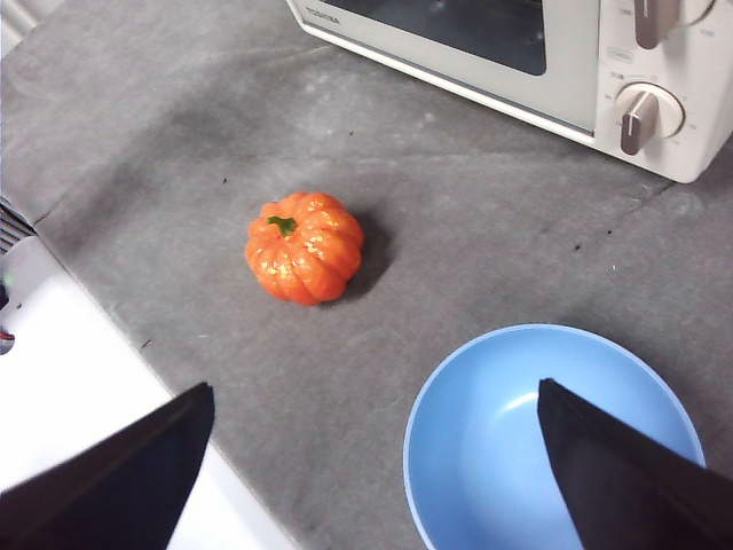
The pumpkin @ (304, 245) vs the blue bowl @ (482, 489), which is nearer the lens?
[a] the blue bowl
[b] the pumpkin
a
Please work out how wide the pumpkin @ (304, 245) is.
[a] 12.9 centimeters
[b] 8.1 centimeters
b
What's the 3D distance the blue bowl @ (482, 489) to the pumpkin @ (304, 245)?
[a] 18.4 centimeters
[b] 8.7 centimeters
a
